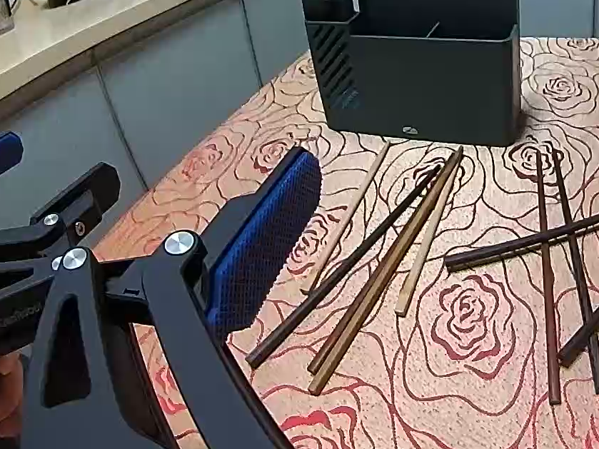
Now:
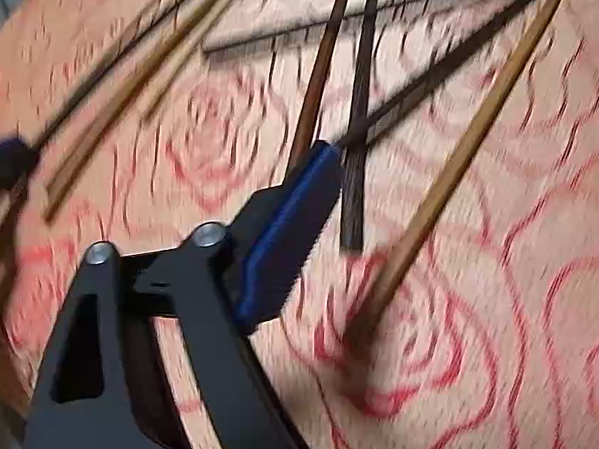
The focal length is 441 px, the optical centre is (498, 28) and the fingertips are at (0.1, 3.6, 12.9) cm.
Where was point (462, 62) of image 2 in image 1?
out of view
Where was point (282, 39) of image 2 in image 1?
[507, 252]
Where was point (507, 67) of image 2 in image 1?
out of view
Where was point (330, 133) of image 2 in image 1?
[570, 321]
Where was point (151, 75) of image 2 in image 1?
[392, 275]
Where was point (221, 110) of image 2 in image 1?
[473, 305]
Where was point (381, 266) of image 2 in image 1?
out of view
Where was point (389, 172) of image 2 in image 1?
out of view
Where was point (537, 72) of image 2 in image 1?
out of view
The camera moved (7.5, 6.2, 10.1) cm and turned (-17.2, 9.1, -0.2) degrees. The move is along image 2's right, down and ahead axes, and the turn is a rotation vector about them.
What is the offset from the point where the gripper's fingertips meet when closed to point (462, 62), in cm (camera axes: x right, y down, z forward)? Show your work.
In image 1: out of view, so can't triangulate
Estimated depth ≈ 21.9 cm
Right of the camera = (x − centre x) × depth / focal length = (462 − 498) × 21.9 / 441 = -1.8 cm
Down from the camera = (y − centre y) × depth / focal length = (62 − 28) × 21.9 / 441 = 1.7 cm
Offset = (right, down, depth) − fingertips = (-1.8, 1.7, 21.9) − (0.1, 3.6, 12.9) = (-1.9, -1.9, 9.0) cm
Between the fingers? no
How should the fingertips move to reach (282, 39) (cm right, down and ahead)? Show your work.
In image 1: (507, 252)
Lens distortion: too large to triangulate
Estimated depth ≈ 22.5 cm
Right of the camera ≈ -12.1 cm
Down from the camera ≈ 0.6 cm
Offset = (right, down, depth) − fingertips = (-12.1, 0.6, 22.5) − (0.1, 3.6, 12.9) = (-12.2, -3.0, 9.6) cm
Between the fingers? no
